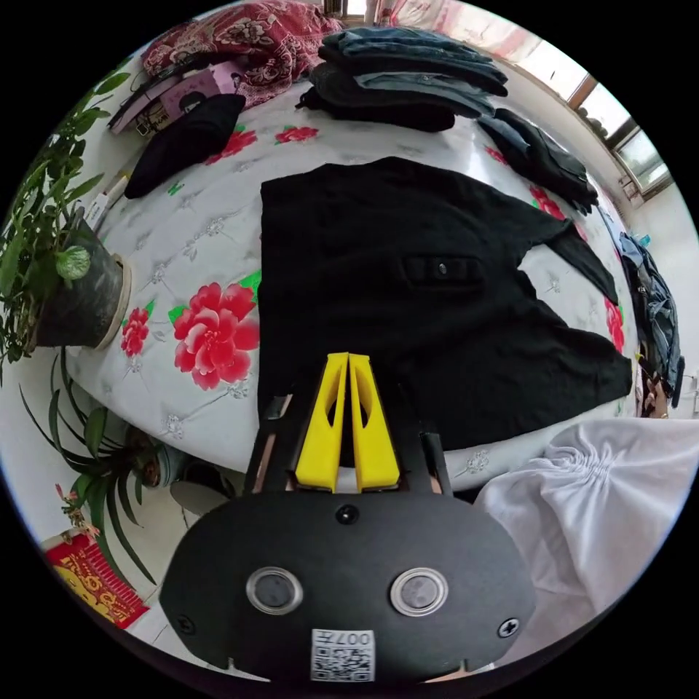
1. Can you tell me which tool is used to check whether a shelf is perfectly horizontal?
A spirit level
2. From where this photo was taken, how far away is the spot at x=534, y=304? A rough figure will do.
around 26cm
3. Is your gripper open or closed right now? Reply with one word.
Closed
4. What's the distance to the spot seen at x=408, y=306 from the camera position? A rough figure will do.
around 25cm
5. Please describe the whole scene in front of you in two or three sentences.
A black garment is spread out on a table covered with a pale cloth printed with red flowers. Folded dark clothes and jeans are stacked towards the back, with a patterned red fabric beside them. Potted plants stand on the left, and there are windows at the upper right.
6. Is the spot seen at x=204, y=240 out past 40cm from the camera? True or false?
false
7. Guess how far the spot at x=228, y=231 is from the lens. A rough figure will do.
around 26cm
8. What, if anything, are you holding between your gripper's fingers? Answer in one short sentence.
I'm not holding anything between my fingers.
